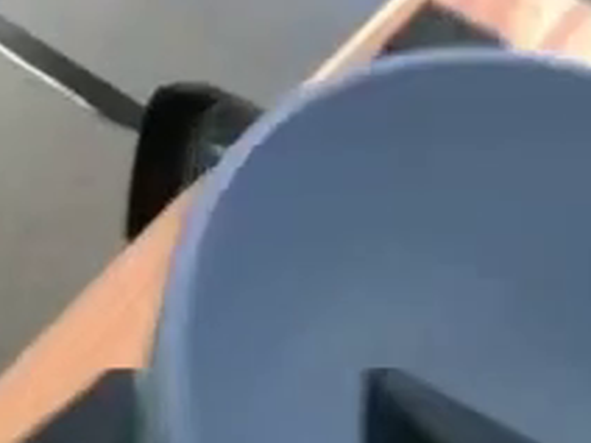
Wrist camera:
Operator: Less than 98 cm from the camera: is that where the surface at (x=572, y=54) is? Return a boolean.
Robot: true
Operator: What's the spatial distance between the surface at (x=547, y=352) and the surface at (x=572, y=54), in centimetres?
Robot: about 49.8 cm
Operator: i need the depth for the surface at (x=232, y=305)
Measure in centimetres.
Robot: about 14.7 cm
